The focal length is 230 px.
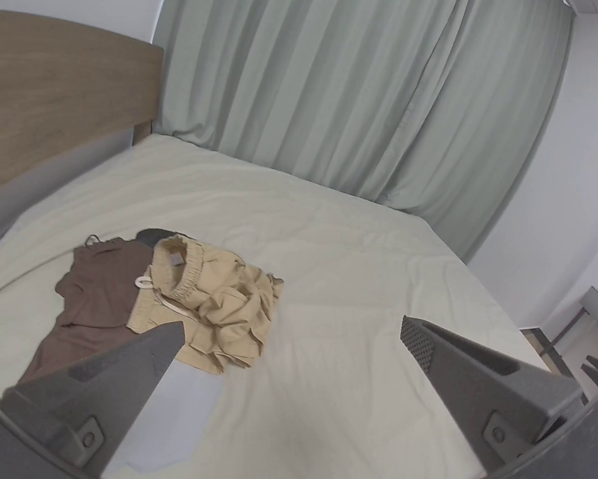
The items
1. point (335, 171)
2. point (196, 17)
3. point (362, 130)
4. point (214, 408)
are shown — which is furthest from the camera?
point (335, 171)

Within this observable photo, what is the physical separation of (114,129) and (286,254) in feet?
2.811

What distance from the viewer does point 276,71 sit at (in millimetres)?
1024

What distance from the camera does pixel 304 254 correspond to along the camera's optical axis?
0.754 meters

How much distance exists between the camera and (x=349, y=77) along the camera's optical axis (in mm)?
1096

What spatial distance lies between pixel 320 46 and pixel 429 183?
1.151 metres

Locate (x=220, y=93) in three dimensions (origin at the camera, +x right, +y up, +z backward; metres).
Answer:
(-0.421, 0.771, -1.053)

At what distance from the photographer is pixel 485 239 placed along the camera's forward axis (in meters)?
1.822

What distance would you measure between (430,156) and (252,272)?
1.444 m

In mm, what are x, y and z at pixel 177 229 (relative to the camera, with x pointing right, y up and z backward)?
(-335, 21, -597)

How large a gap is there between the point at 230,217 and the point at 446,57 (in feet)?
4.860

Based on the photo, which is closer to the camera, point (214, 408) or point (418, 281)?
point (214, 408)

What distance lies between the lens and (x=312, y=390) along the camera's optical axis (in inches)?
16.27

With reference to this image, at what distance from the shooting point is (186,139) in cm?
114.5

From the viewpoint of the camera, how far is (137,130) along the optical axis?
100.0 cm

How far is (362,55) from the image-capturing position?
102.0 centimetres

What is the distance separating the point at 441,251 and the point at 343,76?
3.796ft

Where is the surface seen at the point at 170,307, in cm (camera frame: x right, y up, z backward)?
(-21.9, -12.2, -36.8)

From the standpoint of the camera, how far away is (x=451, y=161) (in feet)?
4.585

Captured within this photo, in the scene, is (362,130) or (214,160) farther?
(362,130)

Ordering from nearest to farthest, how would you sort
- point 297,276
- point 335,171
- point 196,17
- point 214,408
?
point 214,408 → point 297,276 → point 196,17 → point 335,171

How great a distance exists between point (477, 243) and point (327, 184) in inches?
61.83
